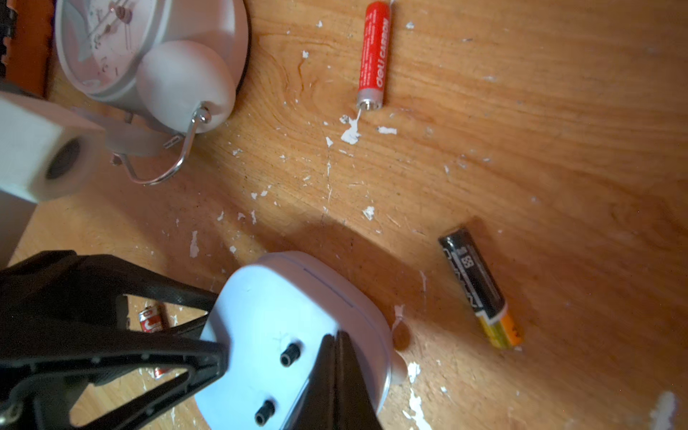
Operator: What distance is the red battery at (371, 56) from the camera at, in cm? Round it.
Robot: 12 centimetres
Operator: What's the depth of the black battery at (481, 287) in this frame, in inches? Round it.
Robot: 4 inches
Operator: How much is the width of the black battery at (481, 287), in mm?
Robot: 13 millimetres
